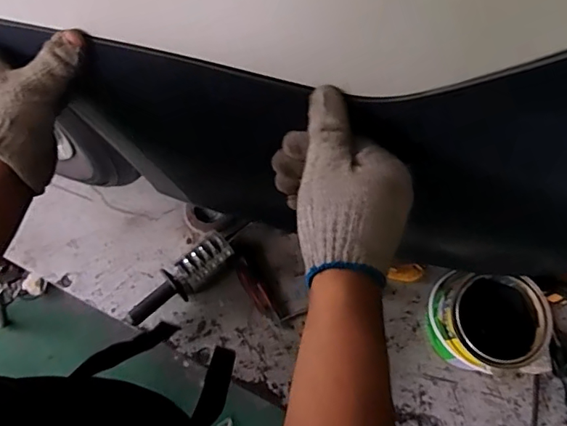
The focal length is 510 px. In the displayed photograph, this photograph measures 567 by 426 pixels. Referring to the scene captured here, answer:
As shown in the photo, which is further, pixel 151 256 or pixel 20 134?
pixel 151 256

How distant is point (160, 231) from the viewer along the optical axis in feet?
3.214

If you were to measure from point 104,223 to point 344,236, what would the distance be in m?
0.749

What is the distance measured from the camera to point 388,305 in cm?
94.4

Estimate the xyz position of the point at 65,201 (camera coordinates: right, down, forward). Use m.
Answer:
(-0.421, -0.022, 0.982)

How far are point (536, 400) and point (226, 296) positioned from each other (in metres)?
0.582

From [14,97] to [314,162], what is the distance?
237 mm

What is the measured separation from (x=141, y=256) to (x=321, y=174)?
690mm

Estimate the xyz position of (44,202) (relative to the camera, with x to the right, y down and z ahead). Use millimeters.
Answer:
(-457, -20, 973)

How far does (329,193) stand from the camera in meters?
0.346

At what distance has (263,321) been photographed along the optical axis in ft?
3.048

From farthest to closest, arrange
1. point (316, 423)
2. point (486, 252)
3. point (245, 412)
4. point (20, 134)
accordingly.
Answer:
point (245, 412)
point (486, 252)
point (20, 134)
point (316, 423)

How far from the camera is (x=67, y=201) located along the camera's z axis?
983 mm

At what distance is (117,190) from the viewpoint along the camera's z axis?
0.997 meters

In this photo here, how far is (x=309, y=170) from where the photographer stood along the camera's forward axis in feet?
1.181

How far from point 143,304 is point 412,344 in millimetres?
487

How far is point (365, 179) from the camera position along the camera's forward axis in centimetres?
34.5

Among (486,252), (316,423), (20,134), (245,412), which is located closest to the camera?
(316,423)

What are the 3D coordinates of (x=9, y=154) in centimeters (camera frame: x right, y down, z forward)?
(-21.0, -4.5, 38.8)

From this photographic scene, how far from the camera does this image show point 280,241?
3.220 ft

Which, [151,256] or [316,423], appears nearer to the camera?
[316,423]

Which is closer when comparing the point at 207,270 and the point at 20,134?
the point at 20,134

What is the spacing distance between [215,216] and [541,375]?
668mm
